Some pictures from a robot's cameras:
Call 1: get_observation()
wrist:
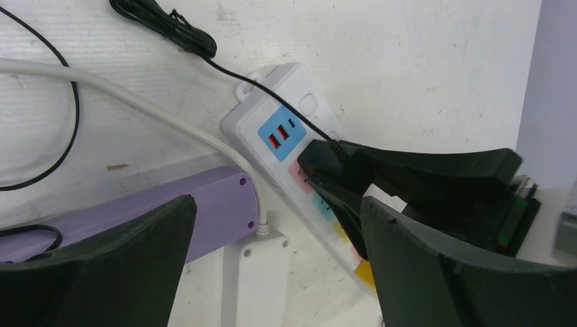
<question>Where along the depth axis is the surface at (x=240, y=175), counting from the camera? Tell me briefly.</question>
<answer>That's 0.21 m.</answer>
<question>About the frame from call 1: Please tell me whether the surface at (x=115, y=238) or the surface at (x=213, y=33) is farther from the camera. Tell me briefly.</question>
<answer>It would be the surface at (x=213, y=33).</answer>
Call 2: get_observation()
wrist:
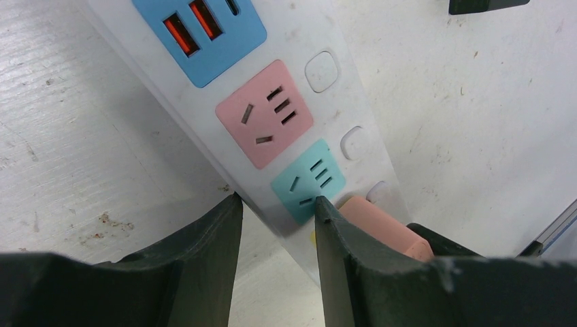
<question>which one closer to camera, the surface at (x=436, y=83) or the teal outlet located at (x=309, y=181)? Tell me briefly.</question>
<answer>The teal outlet located at (x=309, y=181) is closer.</answer>
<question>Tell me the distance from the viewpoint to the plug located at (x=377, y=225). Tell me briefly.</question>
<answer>0.14 m.</answer>
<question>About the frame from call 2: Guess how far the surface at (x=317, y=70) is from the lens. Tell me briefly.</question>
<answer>Its depth is about 0.12 m.</answer>
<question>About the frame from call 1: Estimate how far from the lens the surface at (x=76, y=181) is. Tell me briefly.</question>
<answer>0.18 m, roughly.</answer>
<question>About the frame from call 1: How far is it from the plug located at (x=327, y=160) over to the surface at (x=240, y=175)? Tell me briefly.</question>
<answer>Around 0.06 m.</answer>
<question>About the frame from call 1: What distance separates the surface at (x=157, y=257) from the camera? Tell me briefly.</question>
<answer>Depth: 0.11 m.</answer>
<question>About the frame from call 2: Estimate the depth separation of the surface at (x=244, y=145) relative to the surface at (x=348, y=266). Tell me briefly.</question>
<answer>The surface at (x=244, y=145) sits 0.06 m further back.</answer>
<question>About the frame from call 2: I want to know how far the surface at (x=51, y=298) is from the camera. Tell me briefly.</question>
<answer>I'd estimate 0.03 m.</answer>
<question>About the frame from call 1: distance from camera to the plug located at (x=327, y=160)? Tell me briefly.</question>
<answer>Roughly 0.22 m from the viewpoint.</answer>
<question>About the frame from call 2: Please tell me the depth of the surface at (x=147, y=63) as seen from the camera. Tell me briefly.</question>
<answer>Depth: 0.09 m.</answer>
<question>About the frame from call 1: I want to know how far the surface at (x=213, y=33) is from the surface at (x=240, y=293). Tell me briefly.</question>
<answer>Roughly 0.20 m.</answer>
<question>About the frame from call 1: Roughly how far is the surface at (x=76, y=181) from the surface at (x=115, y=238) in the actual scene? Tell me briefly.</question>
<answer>Estimated: 0.12 m.</answer>
